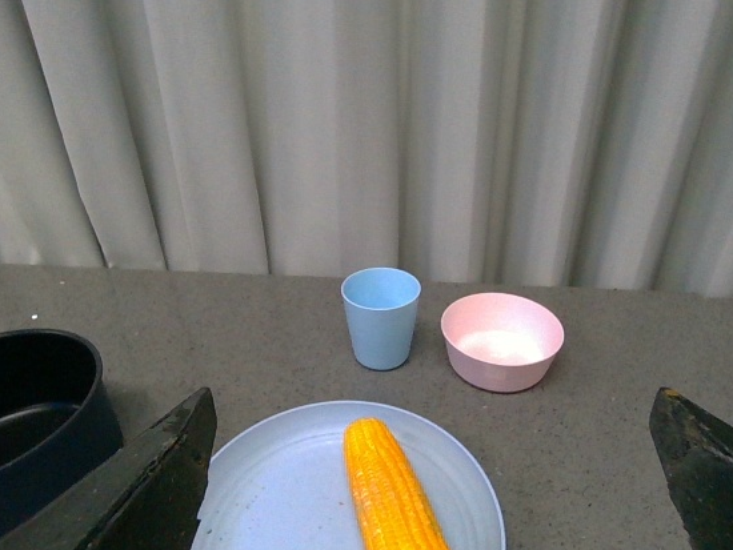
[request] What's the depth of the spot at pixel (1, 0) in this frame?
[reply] roughly 571 millimetres
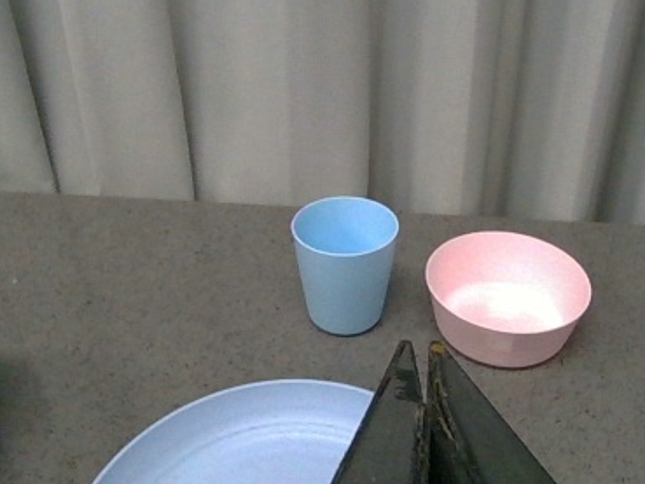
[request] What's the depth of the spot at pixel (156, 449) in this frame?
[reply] roughly 416 millimetres
